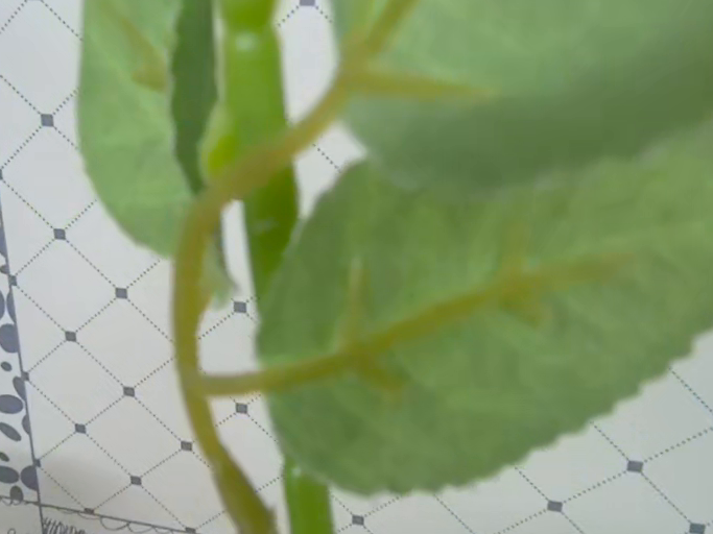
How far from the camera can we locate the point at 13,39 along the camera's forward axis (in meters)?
0.351

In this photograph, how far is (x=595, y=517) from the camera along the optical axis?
0.359 metres

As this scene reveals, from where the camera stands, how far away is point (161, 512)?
41.2 centimetres

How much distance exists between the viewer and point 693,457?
0.342 m

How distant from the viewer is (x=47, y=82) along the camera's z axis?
0.353 meters

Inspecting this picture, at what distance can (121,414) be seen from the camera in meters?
0.398
